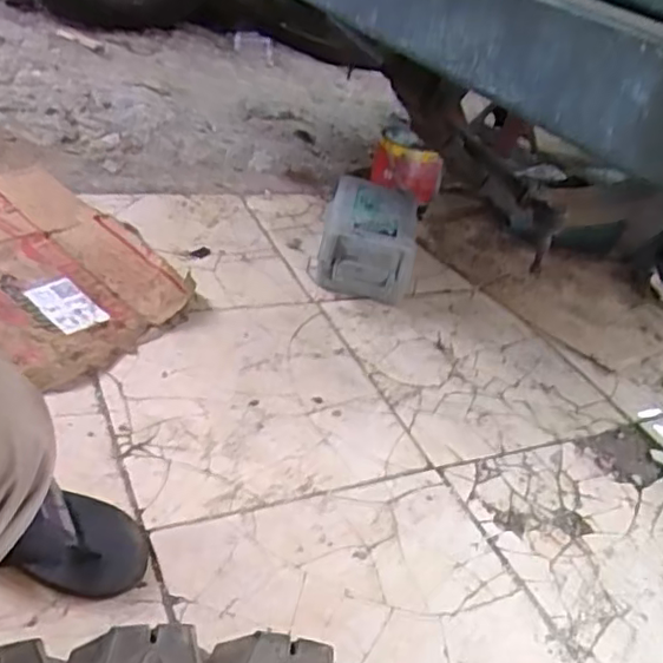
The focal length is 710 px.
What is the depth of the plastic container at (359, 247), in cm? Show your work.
Opposite edges: (381, 185), (357, 296)
Real size: about 19.7 cm
Size in pixels = sqrt((381 - 357)^2 + (296 - 185)^2) = 114 px
Distance = focal length * real size / size in pixels = 710 * 19.7 / 114 = 122.7 cm
